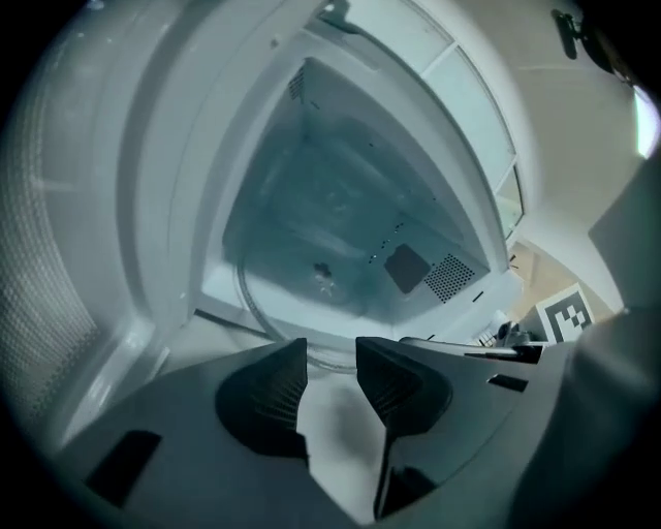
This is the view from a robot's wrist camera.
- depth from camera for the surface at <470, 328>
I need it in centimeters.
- 18.9 centimeters.
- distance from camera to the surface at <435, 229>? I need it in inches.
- 10.4 inches.
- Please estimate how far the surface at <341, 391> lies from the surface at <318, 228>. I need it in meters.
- 0.306 meters.
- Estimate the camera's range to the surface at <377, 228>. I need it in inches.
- 14.7 inches.
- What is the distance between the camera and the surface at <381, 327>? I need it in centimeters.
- 23.0 centimeters.
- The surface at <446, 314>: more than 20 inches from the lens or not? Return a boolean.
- False
